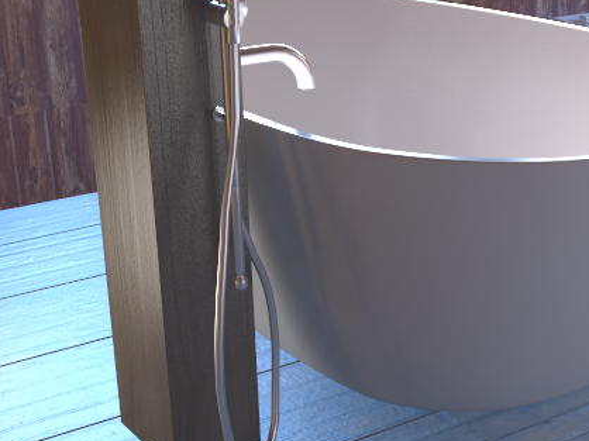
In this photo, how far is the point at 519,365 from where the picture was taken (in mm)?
2455

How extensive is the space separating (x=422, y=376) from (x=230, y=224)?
51 cm

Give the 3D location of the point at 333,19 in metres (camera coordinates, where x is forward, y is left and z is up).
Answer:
(3.84, -0.12, 0.61)

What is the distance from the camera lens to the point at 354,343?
2.54 meters

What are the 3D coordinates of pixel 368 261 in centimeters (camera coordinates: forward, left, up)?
(236, -14, -8)

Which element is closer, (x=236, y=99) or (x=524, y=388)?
(x=236, y=99)

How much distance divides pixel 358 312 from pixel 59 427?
70 cm

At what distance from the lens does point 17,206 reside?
13.3ft

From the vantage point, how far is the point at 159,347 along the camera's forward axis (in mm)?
2393

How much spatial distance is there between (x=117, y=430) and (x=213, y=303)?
0.43m

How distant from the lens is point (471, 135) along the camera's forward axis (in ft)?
11.6

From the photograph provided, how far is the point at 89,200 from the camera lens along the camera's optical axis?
409cm

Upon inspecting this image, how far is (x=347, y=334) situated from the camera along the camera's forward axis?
2538 millimetres

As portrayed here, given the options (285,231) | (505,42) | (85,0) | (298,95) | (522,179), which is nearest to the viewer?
(522,179)

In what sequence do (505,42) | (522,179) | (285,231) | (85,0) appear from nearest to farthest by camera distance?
(522,179) < (85,0) < (285,231) < (505,42)

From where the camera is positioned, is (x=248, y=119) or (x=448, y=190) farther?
(x=248, y=119)

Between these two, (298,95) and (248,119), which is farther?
(298,95)

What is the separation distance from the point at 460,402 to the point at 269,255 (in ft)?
1.64

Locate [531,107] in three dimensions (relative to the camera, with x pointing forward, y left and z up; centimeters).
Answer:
(336, -64, 31)

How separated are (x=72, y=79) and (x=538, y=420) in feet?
6.80

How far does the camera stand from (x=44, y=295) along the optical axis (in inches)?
132

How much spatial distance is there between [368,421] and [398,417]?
66mm

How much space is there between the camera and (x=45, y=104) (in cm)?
402
